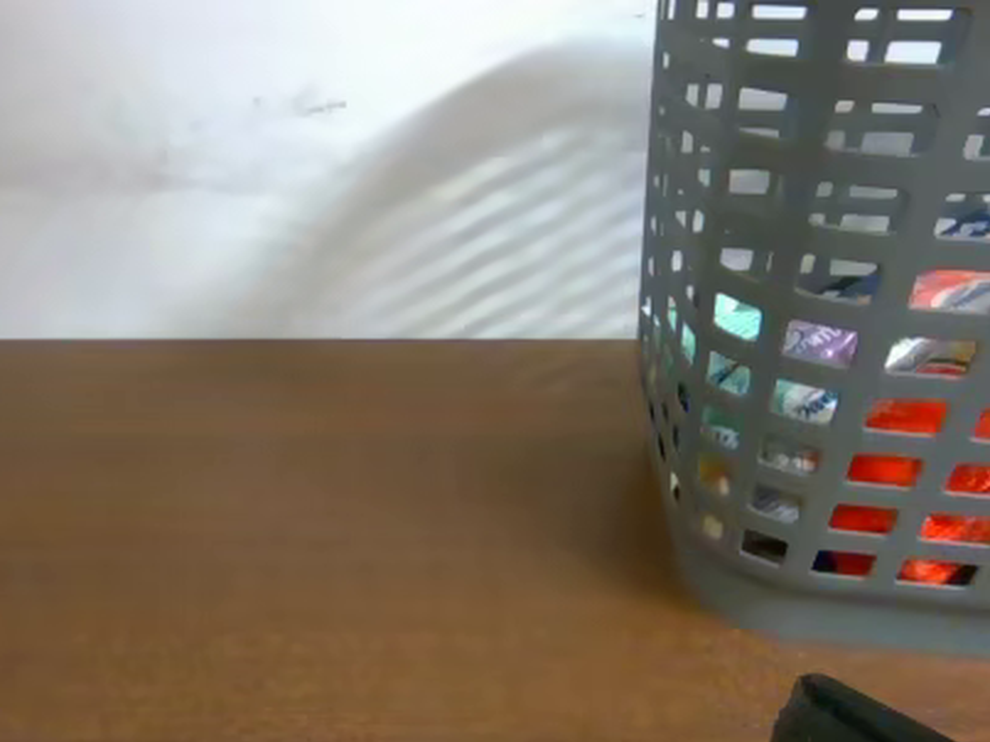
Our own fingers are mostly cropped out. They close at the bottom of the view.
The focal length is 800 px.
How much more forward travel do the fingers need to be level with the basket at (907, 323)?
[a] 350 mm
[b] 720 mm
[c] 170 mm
[c] 170 mm
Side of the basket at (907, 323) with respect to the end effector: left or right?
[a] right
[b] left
[a] right
